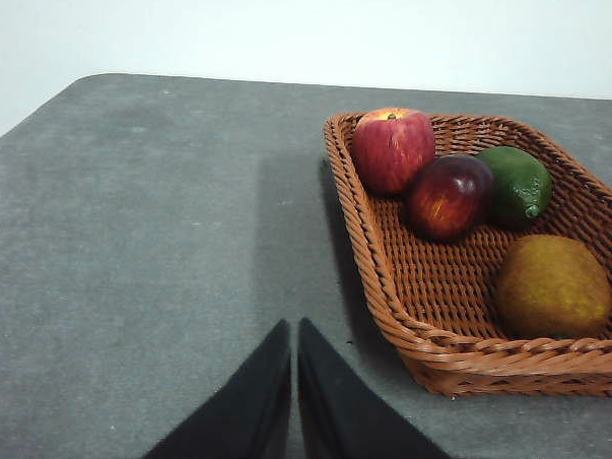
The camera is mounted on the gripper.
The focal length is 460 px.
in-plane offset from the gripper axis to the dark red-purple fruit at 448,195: Right: 105 mm and down: 24 mm.
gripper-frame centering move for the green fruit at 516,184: Right: 163 mm and down: 23 mm.
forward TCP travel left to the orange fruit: 116 mm.
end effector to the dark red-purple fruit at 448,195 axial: 202 mm.
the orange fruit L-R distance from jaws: Right: 138 mm.
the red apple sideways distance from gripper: Right: 76 mm.
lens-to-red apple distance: 364 mm.
